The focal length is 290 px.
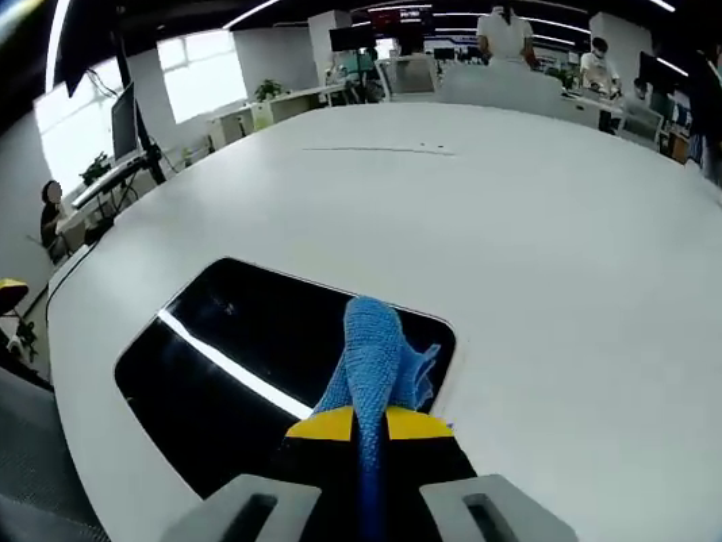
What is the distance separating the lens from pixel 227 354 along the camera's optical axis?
0.162 meters

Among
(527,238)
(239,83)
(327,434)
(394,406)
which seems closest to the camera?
(327,434)

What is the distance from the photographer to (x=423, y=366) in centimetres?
12.1

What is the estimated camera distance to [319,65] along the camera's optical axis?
5.075 metres

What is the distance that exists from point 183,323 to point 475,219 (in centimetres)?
26.6

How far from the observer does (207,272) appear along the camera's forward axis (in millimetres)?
237

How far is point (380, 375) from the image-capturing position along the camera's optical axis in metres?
0.104

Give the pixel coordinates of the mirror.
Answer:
(244, 358)

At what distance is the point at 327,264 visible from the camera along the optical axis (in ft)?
0.735

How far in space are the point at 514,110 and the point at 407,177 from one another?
0.761 meters

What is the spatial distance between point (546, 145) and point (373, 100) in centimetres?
369.9

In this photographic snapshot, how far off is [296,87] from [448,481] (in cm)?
644.8

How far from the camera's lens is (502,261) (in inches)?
7.79

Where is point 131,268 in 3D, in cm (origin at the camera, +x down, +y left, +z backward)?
(-0.7, 30.4, -28.9)

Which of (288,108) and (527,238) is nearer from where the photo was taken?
(527,238)

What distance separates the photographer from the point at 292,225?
11.20 inches

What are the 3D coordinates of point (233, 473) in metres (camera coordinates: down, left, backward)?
(0.098, 0.062, -0.102)

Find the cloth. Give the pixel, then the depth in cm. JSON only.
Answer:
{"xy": [372, 358], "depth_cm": 11.0}

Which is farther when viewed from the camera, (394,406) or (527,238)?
(527,238)
